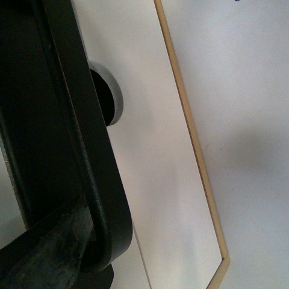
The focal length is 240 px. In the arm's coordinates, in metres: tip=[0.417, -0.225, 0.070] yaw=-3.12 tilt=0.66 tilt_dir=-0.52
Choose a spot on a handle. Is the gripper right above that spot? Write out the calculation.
Handle: pixel (84, 133)
Spot straight below the gripper: (265, 145)
Gap right in the picture ≈ -0.029 m
Gap up in the picture ≈ 0.026 m
Picture right, in the arm's axes = (cos(yaw), sin(yaw)) = (cos(-3.12), sin(-3.12)) = (-1.000, -0.022)
Picture up, in the arm's axes = (-sin(yaw), cos(yaw)) = (0.022, -1.000)
Move = gap right * picture right + gap up * picture up = -0.029 * (-1.000, -0.022) + 0.026 * (0.022, -1.000) = (0.030, -0.025) m
New position = tip + move = (0.417, -0.225) + (0.030, -0.025) = (0.447, -0.250) m
Distance to move = sqrt(0.030^2 + (-0.025)^2) = 0.039 m
Lined up (within 0.02 m)? 0.039 >= 0.02, so no
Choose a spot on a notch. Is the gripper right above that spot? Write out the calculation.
Notch: pixel (113, 96)
Spot straight below the gripper: (265, 145)
Gap right in the picture ≈ -0.077 m
Gap up in the picture ≈ 0.040 m
Picture right, in the arm's axes = (cos(yaw), sin(yaw)) = (cos(-3.12), sin(-3.12)) = (-1.000, -0.022)
Picture up, in the arm's axes = (-sin(yaw), cos(yaw)) = (0.022, -1.000)
Move = gap right * picture right + gap up * picture up = -0.077 * (-1.000, -0.022) + 0.040 * (0.022, -1.000) = (0.078, -0.038) m
New position = tip + move = (0.417, -0.225) + (0.078, -0.038) = (0.495, -0.263) m
Distance to move = sqrt(0.078^2 + (-0.038)^2) = 0.087 m
Lined up (within 0.02 m)? 0.087 >= 0.02, so no
